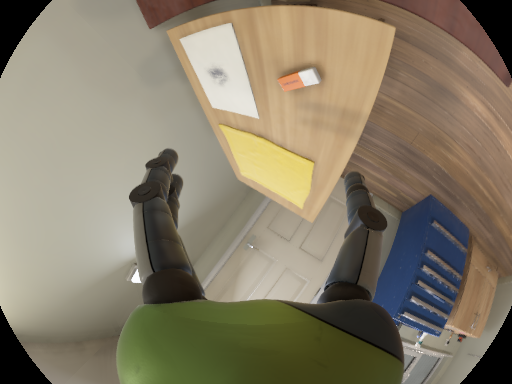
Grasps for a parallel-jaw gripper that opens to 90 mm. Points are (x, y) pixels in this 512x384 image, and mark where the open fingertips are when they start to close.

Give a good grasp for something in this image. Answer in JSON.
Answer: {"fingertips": [[291, 64], [306, 91]]}

